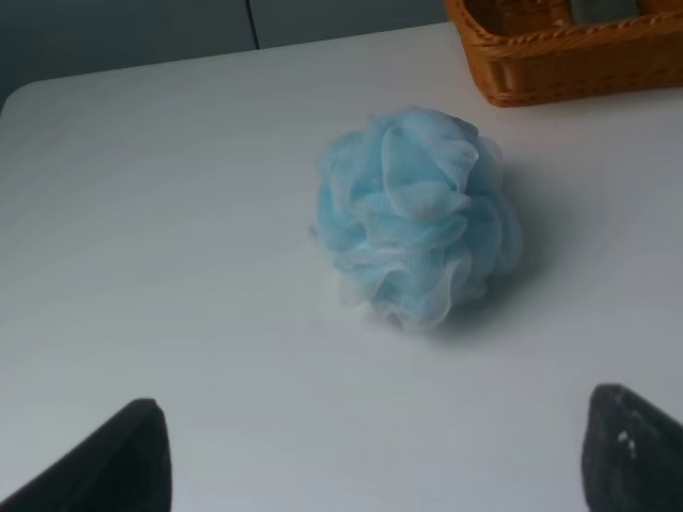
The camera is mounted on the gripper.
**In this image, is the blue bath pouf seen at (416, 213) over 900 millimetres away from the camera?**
Nope

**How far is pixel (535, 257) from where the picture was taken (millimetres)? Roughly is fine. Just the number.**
484

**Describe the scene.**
A light blue mesh bath pouf sits on a plain white table. Part of a brown woven basket is visible at the top right, with a dark grey surface behind the table. Two dark gripper fingers show at the bottom corners.

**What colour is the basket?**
Orange-brown

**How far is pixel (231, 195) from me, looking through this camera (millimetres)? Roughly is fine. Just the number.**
555

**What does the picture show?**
It shows a robot gripper's view of a white table with a ruffled blue bath pouf and part of a wicker basket.

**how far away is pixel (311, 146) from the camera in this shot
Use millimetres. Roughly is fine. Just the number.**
586

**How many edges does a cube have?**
A cube has 12 edges.

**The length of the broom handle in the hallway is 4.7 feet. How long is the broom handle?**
The broom handle is 4.7 feet long.

